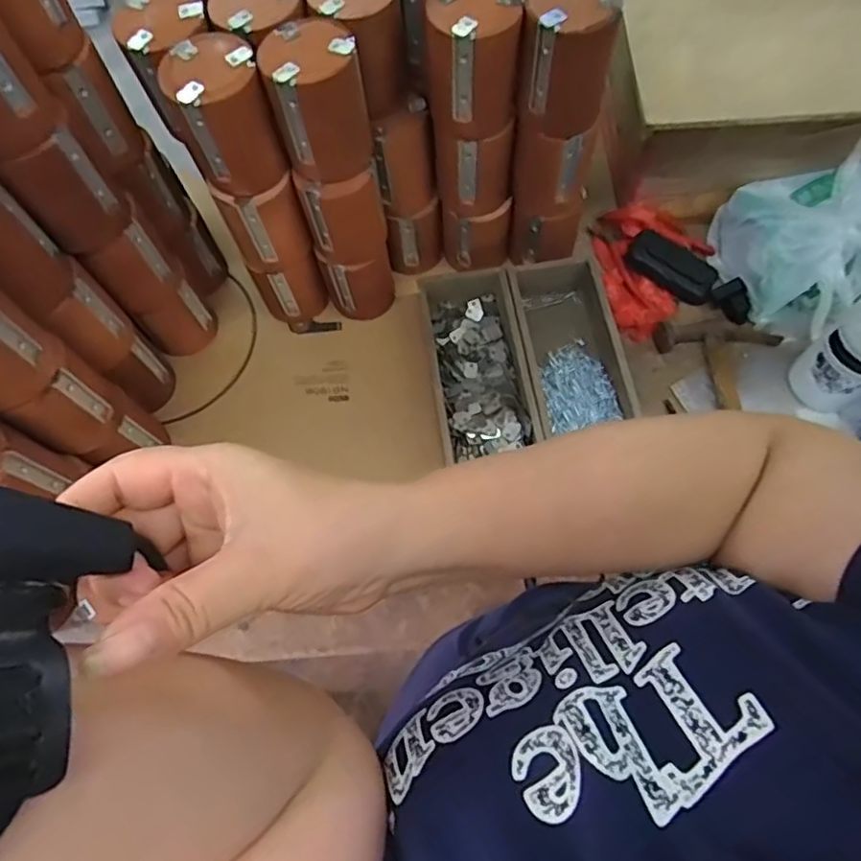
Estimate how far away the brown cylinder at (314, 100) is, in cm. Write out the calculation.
Edges: (300, 19), (330, 183)
True size ≈ 14.5 cm
Apparent size = √((330 - 300)² + (183 - 19)²) = 167 px
Focal length ≈ 600 px
Depth = focal length · true size / apparent size = 600 · 14.5 / 167 = 52.1 cm
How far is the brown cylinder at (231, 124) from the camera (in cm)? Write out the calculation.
Edges: (193, 37), (257, 195)
True size ≈ 14.8 cm
Apparent size = √((257 - 193)² + (195 - 37)²) = 170 px
Depth = focal length · true size / apparent size = 600 · 14.8 / 170 = 52.2 cm
